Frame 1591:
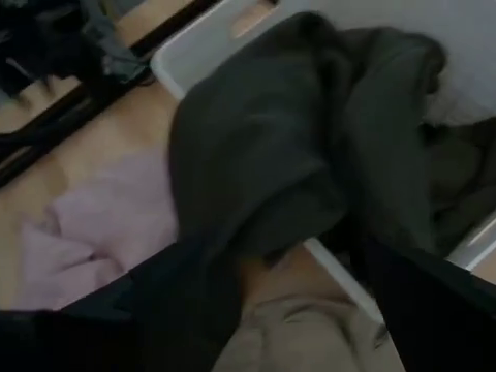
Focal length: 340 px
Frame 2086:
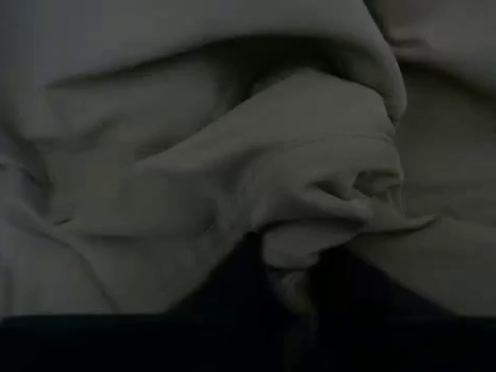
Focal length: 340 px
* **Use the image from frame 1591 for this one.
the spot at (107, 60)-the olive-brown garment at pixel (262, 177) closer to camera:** olive-brown garment at pixel (262, 177)
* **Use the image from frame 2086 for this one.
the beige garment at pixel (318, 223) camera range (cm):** 9.5
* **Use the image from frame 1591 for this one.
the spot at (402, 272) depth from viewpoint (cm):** 8.1
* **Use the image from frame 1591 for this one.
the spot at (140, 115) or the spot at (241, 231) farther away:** spot at (140, 115)
